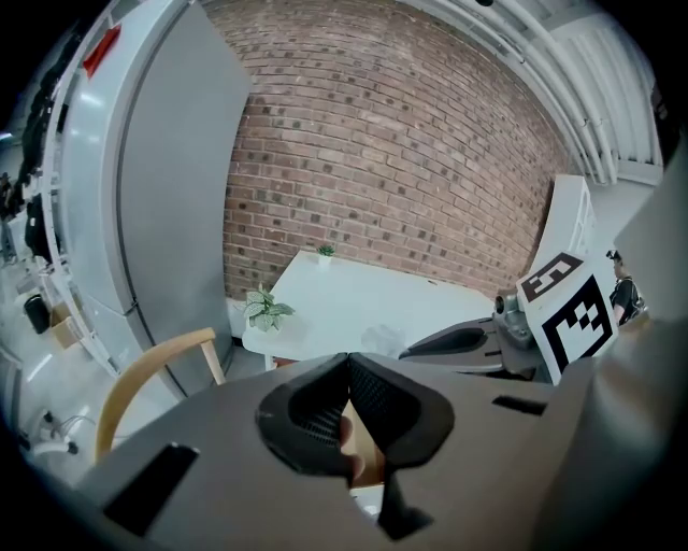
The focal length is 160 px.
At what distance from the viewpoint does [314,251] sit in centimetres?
81.8

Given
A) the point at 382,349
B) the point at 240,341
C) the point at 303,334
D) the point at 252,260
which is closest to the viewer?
the point at 382,349

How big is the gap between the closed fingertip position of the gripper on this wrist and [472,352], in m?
0.103

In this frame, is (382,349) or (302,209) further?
(302,209)

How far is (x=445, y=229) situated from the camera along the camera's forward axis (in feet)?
2.729

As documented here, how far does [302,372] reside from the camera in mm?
75

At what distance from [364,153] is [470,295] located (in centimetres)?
98.9

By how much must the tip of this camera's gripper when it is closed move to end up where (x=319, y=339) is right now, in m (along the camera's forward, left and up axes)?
(0.196, 0.062, -0.075)

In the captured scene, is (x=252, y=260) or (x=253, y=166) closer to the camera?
(x=253, y=166)

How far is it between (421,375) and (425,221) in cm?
89.4

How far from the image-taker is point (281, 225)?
0.752 m

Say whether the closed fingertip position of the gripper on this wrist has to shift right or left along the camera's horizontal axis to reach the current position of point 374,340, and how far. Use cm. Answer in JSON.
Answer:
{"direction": "right", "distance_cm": 2.3}

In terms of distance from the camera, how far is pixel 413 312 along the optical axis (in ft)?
1.656

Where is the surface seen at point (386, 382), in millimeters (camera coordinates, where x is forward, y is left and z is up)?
(69, -19, -52)

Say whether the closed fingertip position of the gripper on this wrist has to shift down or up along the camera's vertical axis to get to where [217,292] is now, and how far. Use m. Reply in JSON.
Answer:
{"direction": "down", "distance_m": 0.039}

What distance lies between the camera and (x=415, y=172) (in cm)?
70.3

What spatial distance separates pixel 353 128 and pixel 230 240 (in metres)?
0.828

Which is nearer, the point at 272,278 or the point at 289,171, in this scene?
the point at 289,171

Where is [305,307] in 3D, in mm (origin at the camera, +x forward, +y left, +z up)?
(391, 102, -81)

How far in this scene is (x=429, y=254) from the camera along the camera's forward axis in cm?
88.1

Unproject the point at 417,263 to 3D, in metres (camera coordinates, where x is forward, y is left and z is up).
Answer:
(0.896, -0.409, 0.067)

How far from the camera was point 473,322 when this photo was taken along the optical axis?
0.510 feet

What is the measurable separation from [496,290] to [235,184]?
1.900 m

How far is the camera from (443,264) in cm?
91.5

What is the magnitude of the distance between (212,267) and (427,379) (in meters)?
0.888

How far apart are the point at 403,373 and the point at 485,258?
128.4 cm

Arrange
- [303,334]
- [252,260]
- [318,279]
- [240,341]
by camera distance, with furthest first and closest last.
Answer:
[240,341] > [252,260] > [318,279] > [303,334]
